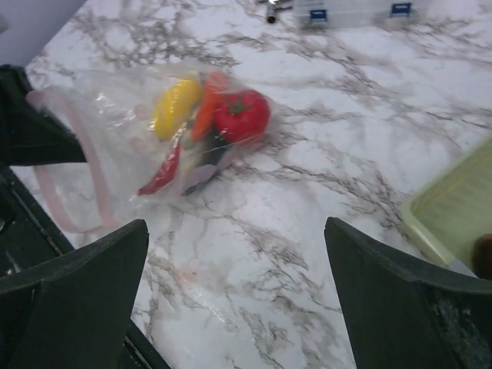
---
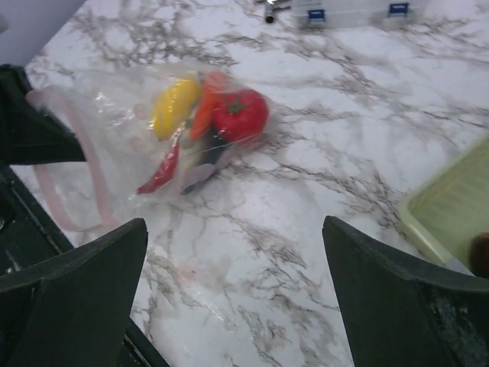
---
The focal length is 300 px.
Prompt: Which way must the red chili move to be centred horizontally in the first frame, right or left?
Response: right

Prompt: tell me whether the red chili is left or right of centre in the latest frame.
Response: left

